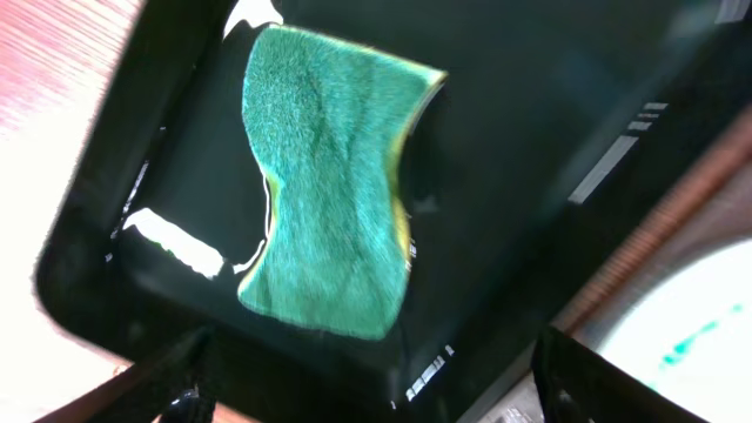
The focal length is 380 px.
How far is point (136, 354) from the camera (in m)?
0.16
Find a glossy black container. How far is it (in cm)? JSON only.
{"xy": [570, 69], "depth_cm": 16.0}
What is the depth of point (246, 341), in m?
0.20
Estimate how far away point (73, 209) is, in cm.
14.5
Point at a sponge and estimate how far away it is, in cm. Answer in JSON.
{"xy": [335, 95], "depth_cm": 13.2}
